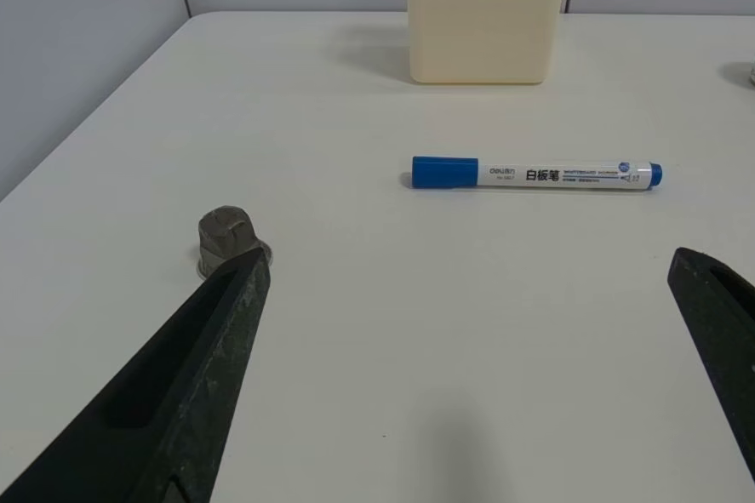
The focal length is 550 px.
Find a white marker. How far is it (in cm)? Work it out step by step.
Pixel: (441, 172)
Edge pixels: (412, 172), (661, 175)
Apparent span = √((661 - 412)² + (175 - 172)²) = 249 px
Physical span ≈ 14.4 cm
Depth = focal length · physical span / apparent span = 550 · 14.4 / 249 = 31.8 cm
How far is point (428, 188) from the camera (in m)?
0.323
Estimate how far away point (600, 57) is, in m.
0.487
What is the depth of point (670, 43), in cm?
51.3
